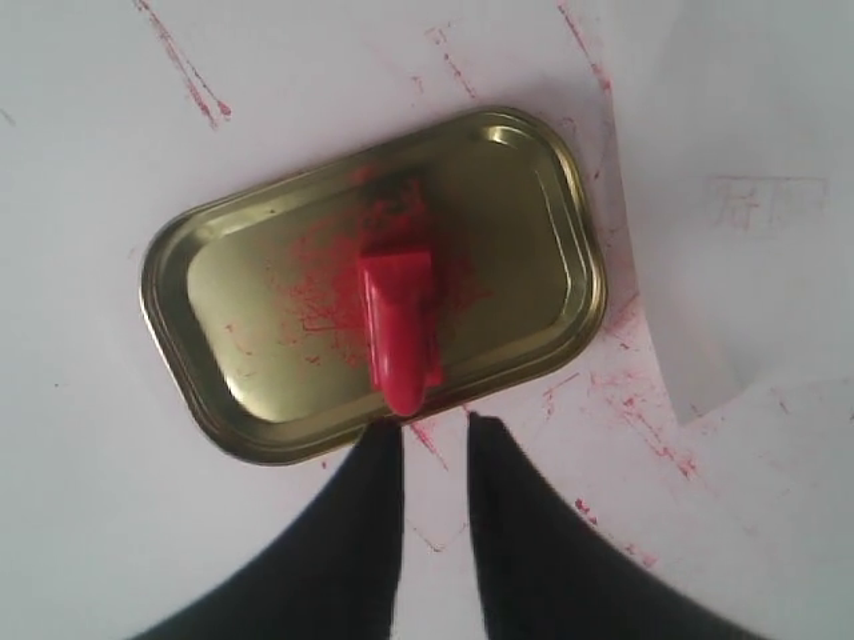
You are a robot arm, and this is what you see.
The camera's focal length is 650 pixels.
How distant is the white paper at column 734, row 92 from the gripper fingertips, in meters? ~0.155 m.
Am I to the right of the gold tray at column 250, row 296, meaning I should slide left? Yes.
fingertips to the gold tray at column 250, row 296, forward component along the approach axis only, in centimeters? ~9.0 cm.
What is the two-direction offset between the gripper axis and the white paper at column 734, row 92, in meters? Right: 0.093 m, up: 0.057 m.
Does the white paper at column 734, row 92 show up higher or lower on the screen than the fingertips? Higher.
